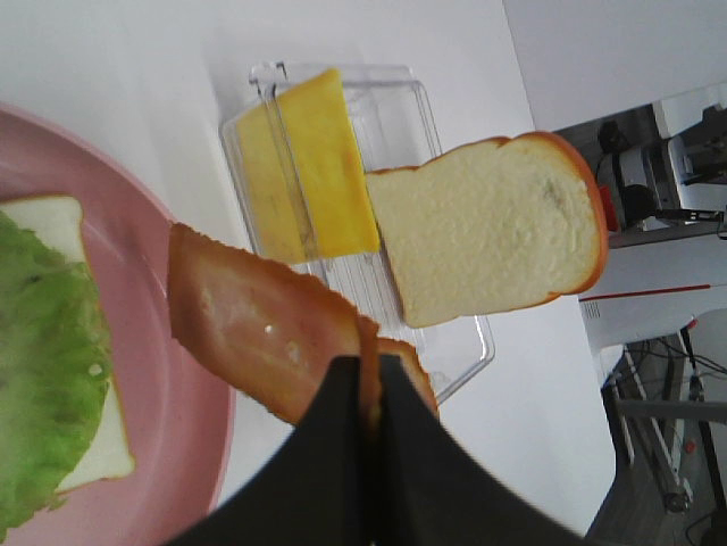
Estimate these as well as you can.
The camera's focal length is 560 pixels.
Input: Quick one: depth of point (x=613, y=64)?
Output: approximately 54.7 cm
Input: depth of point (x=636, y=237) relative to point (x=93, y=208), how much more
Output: approximately 154.0 cm
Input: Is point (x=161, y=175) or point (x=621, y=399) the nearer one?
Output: point (x=161, y=175)
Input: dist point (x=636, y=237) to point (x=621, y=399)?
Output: approximately 140.6 cm
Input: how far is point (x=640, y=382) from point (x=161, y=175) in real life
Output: approximately 305.9 cm
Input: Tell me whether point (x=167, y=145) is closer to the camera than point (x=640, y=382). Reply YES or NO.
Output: YES
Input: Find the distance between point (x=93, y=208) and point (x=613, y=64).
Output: approximately 50.5 cm
